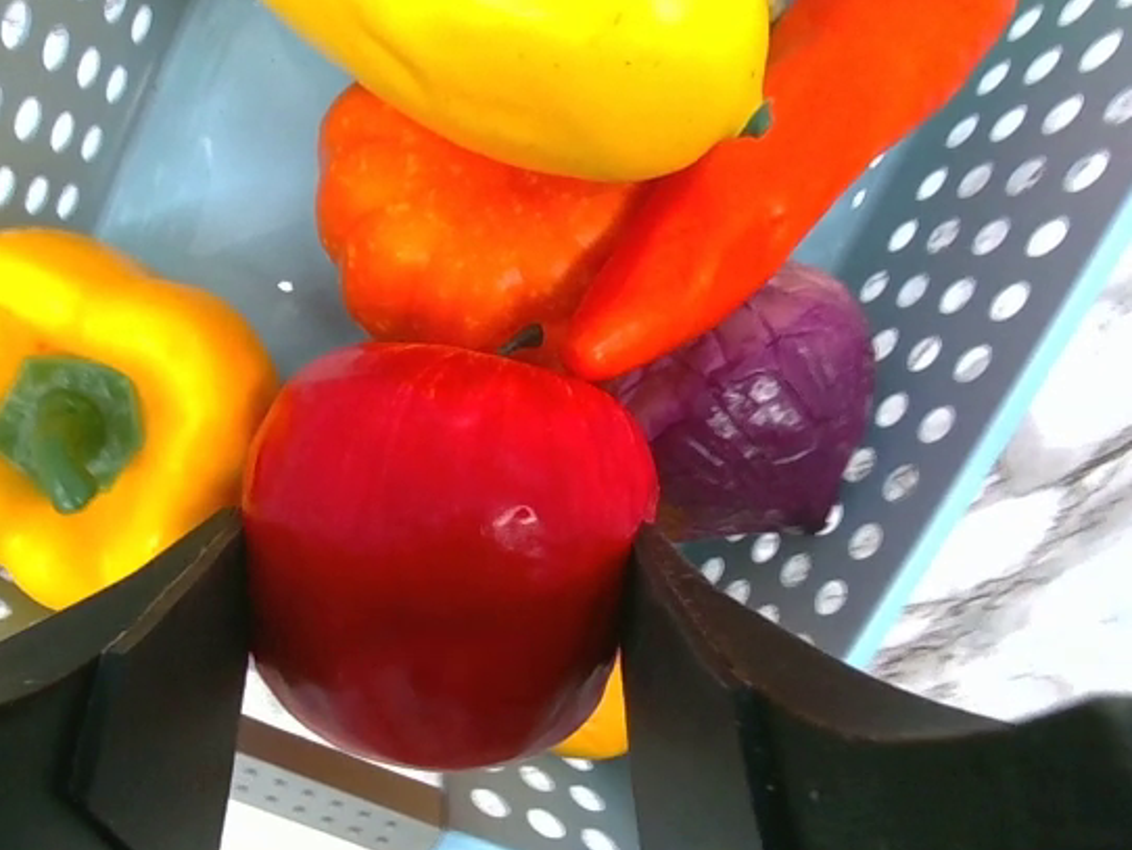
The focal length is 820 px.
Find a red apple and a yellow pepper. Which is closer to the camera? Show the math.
Red apple: pixel (443, 533), depth ~ 11.2 cm
Yellow pepper: pixel (46, 410), depth ~ 15.1 cm
Comparison: 11.2 < 15.1
Closer to the camera: red apple
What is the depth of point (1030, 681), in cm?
27.9
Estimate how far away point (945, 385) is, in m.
0.179
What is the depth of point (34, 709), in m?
0.067
